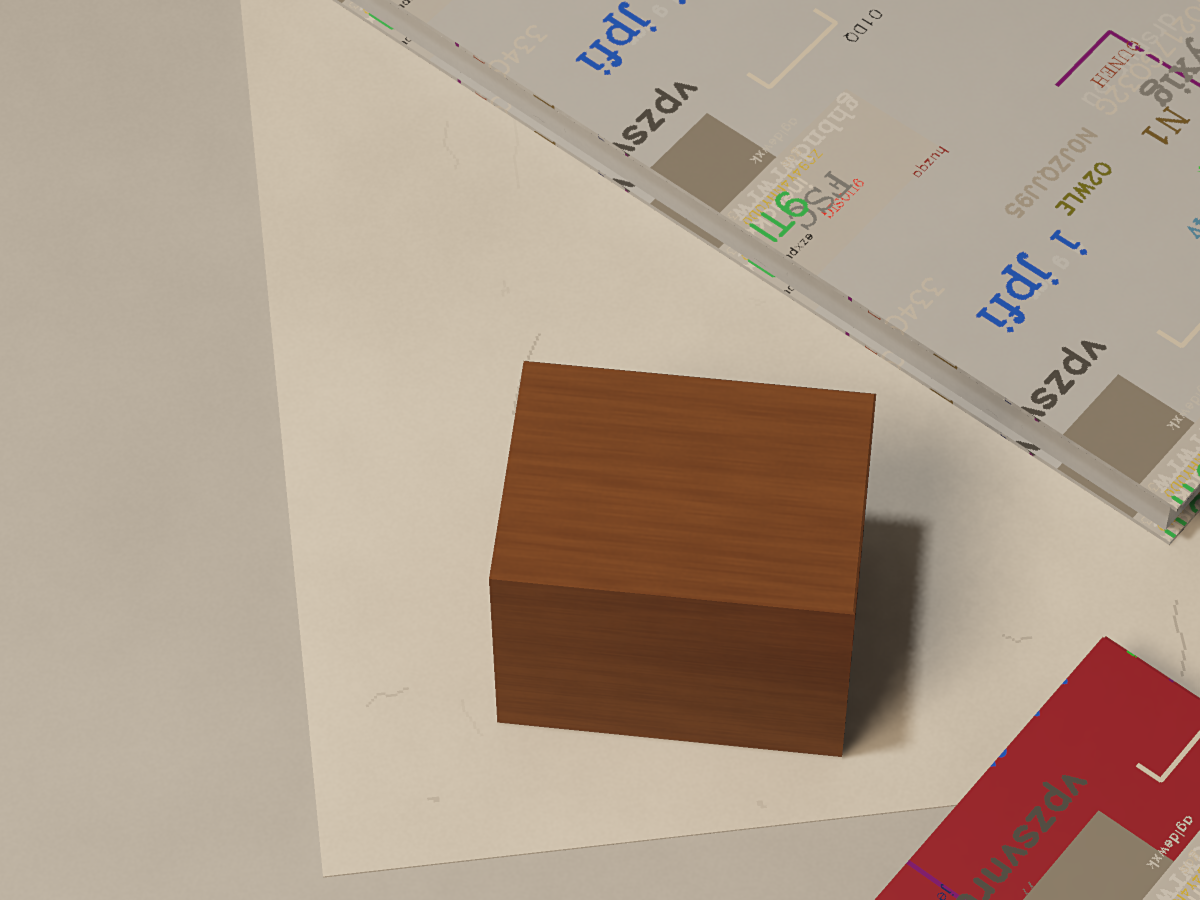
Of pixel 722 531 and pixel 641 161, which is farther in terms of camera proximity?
pixel 641 161

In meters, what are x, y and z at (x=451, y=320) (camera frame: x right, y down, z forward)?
(-0.026, -0.023, 0.682)

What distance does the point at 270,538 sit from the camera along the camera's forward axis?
65.7 centimetres

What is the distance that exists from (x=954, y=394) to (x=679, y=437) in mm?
76

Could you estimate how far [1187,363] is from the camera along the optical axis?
661 millimetres

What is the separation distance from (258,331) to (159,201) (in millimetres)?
35

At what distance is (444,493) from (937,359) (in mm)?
88

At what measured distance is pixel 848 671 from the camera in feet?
2.00

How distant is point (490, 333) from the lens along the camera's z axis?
680mm

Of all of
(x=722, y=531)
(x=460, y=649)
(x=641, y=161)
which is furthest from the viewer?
(x=641, y=161)

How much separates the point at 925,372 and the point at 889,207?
1.21 inches

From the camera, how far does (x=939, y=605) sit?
64.8cm

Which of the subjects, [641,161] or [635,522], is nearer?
[635,522]

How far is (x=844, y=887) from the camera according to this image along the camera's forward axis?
619 millimetres

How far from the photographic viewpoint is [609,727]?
2.076 feet

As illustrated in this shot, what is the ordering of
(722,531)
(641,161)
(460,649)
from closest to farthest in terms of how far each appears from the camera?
(722,531), (460,649), (641,161)

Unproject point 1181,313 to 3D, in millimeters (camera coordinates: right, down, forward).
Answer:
(100, -24, 667)

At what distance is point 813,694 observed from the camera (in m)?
0.62

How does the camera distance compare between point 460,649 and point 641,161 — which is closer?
point 460,649

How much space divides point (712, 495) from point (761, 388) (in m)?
0.02

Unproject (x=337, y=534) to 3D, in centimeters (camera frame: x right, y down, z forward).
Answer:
(-4.5, 1.4, 65.7)

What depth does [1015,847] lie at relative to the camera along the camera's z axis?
608 millimetres

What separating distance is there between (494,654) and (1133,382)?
4.87 inches
